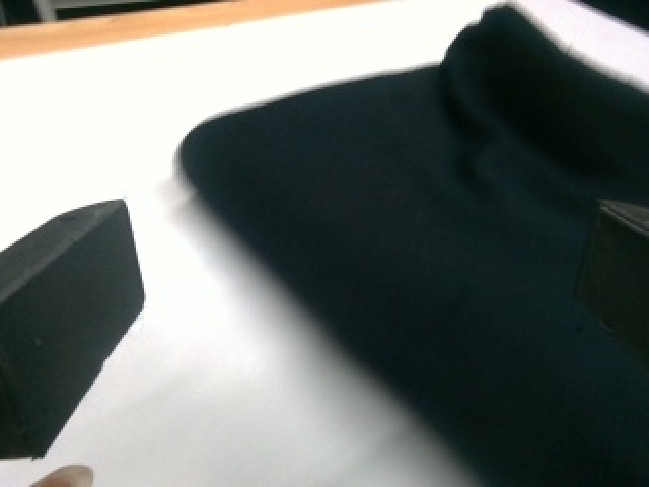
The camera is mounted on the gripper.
(1) I need to know: is point [548, 153] over 10 cm from the camera?
A: Yes B: No
Solution: A: Yes
(2) Depth to point [171, 392], please.
A: 9.0 cm B: 14.7 cm
Solution: B: 14.7 cm
(3) Need depth of the sweater at [475, 252] from the camera.
A: 40.4 cm B: 19.9 cm
Solution: B: 19.9 cm
